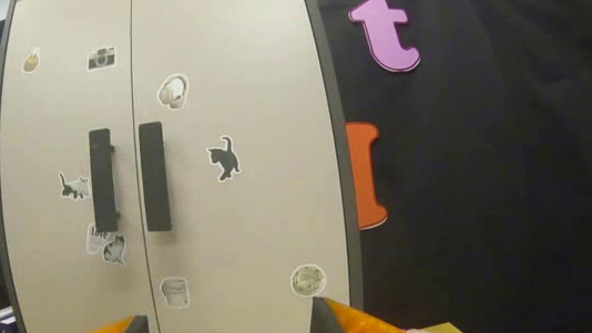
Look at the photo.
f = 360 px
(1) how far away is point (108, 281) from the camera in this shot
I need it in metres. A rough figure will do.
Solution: About 0.39 m.
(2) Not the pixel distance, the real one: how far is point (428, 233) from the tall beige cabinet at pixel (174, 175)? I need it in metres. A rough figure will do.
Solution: About 0.80 m, straight-line.
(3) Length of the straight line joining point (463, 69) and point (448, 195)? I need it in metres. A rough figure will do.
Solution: Roughly 0.44 m in a straight line.
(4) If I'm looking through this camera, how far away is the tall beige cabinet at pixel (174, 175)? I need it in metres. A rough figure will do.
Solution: 0.41 m.
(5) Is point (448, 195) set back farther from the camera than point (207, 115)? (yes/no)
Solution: yes
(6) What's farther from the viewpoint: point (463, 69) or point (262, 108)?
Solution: Point (463, 69) is farther.
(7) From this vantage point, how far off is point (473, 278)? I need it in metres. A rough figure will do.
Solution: Somewhere near 0.95 m.
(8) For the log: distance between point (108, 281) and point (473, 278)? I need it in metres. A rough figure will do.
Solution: Around 1.00 m, point to point.
